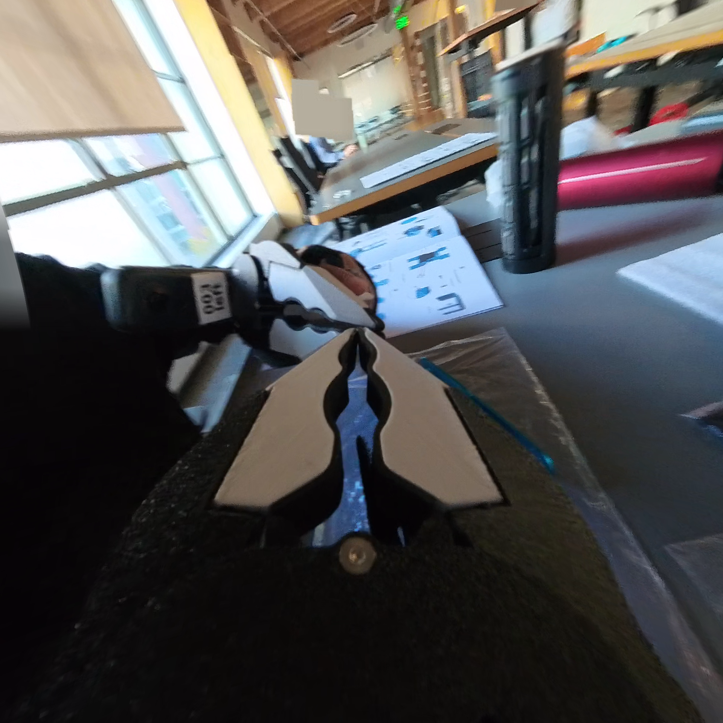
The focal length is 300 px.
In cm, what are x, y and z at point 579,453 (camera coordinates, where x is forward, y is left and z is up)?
(18.2, -13.1, -5.5)

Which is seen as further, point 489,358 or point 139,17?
point 139,17

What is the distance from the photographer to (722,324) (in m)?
0.21

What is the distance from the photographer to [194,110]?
12.106 feet

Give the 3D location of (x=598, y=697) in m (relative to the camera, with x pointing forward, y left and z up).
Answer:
(0.038, -0.030, -0.042)

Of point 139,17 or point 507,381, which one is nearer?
point 507,381

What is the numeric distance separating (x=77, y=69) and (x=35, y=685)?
3080mm

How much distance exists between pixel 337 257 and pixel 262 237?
417.3 centimetres

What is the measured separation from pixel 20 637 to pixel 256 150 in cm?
500.0

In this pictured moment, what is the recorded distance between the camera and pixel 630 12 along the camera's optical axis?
4.04 metres

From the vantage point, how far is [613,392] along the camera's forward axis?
204 millimetres

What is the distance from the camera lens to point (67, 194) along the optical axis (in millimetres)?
1849

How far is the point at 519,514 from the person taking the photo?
2.42 inches

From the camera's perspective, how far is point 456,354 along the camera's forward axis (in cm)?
28.2

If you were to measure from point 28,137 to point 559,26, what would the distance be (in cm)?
391.0

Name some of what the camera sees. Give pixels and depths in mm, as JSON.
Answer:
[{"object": "desk", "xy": [586, 352], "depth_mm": 235}]

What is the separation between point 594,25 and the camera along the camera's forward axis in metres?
4.54

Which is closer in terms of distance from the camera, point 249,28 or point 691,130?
point 691,130
